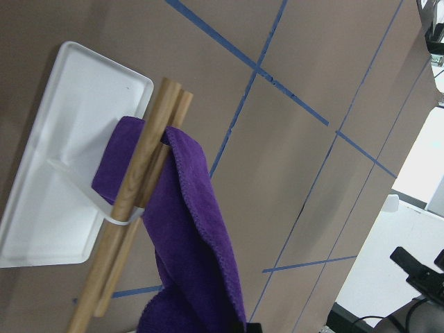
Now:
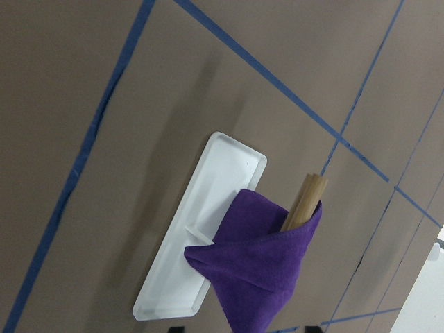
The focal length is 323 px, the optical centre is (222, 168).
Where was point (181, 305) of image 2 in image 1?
[66, 252]
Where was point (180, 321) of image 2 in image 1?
[68, 268]
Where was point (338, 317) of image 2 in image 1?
[283, 264]
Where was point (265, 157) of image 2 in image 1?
[151, 80]
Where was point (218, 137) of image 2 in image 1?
[73, 48]
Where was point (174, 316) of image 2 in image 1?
[57, 263]
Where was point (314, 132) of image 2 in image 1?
[221, 58]
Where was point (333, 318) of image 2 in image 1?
[277, 265]
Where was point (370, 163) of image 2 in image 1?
[302, 101]
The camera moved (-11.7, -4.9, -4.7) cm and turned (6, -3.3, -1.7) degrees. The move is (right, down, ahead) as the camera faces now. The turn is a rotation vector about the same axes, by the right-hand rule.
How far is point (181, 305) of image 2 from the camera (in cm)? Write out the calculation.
Match in image 1: (66, 252)
Lens distortion: small
With the camera's turn undone = (66, 252) rotated by (-6, 3.3, 1.7) degrees = (81, 282)
Shift in x = 81 − 181 = -100 px
Pixels from centre = 81 − 222 = -141 px
Depth = (focal length × move right − pixels from centre × move ahead) ÷ shift = (323 × (-11.7) − (-141) × (-4.7)) ÷ (-100) = (-3779.1 − 662.7) ÷ (-100) = -4441.8 ÷ (-100) = 44.4 cm
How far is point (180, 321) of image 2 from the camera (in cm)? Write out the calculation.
Match in image 1: (68, 268)
Lens distortion: small
With the camera's turn undone = (68, 268) rotated by (-6, 3.3, 1.7) degrees = (82, 299)
Shift in x = 82 − 180 = -98 px
Pixels from centre = 82 − 222 = -140 px
Depth = (focal length × move right − pixels from centre × move ahead) ÷ shift = (323 × (-11.7) − (-140) × (-4.7)) ÷ (-98) = (-3779.1 − 658) ÷ (-98) = -4437.1 ÷ (-98) = 45.3 cm
